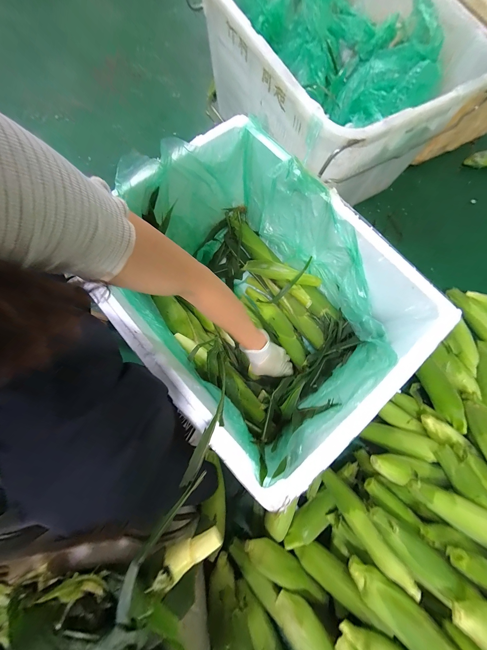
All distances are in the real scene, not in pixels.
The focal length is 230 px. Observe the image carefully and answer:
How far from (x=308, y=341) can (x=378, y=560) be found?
18.18 inches

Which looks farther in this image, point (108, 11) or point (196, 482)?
point (108, 11)

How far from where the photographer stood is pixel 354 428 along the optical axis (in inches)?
13.76

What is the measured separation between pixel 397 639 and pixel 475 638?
5.06 inches

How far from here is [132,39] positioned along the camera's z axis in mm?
974

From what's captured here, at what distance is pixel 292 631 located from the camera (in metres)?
0.45

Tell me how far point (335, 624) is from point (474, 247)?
1137 mm

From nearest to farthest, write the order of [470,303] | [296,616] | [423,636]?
[423,636] → [296,616] → [470,303]

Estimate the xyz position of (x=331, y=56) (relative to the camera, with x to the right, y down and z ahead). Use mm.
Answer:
(231, -705, 585)

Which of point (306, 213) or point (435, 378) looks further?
point (435, 378)

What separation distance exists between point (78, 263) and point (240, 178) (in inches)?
20.40

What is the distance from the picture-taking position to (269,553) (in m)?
0.51

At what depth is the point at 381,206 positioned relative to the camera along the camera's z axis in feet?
2.64

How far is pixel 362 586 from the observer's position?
1.455 feet

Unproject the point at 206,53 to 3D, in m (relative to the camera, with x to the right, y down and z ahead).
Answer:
(-0.135, -1.004, 0.832)

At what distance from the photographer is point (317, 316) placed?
0.62 meters

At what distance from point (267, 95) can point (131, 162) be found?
15.14 inches

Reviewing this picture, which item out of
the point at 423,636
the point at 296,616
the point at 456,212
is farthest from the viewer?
the point at 456,212

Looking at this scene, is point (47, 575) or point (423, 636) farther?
point (423, 636)

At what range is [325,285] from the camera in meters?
0.60

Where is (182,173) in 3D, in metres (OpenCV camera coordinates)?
(-0.124, -0.309, 0.462)

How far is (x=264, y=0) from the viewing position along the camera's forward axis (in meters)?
0.54

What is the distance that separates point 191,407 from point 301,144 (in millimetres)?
614
